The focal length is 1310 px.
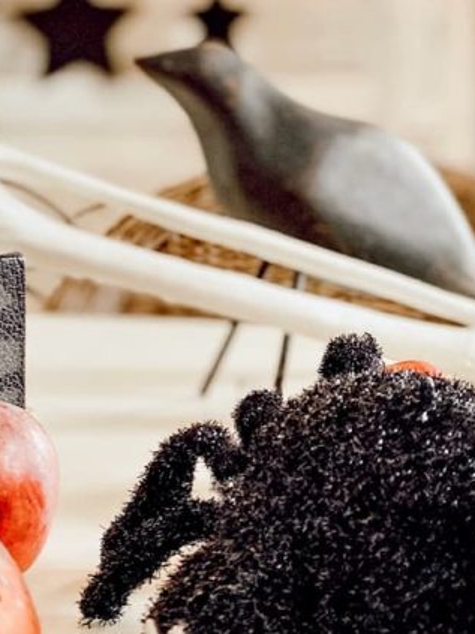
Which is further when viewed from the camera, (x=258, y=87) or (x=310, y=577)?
(x=258, y=87)

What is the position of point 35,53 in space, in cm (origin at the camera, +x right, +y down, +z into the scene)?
(-54, -70, 344)

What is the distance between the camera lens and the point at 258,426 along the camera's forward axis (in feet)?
1.39

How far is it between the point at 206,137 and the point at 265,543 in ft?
1.57

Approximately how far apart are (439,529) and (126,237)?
2.84 ft

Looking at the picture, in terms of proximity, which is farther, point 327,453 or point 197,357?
point 197,357

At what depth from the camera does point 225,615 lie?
36 centimetres

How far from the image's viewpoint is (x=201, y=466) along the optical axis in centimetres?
70

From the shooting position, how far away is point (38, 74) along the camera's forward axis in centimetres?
343

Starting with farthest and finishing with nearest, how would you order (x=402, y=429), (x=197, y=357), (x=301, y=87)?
(x=301, y=87), (x=197, y=357), (x=402, y=429)

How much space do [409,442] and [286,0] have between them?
3015 mm

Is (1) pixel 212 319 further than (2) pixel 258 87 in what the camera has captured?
Yes

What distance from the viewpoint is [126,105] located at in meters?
3.34

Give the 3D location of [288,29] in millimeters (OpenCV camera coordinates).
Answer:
(129, -720, 3241)

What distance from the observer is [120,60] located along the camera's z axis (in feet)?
11.0

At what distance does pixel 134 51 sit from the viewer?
10.7ft

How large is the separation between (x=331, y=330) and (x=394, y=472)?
37cm

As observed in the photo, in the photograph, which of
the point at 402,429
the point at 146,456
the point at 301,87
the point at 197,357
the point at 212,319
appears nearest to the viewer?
the point at 402,429

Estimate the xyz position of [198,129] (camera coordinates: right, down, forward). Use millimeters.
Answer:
(-24, -117, 810)

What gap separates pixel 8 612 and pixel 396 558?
10 centimetres

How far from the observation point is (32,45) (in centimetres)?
344

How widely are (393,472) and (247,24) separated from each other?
304 centimetres

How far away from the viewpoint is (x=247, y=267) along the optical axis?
3.82 ft
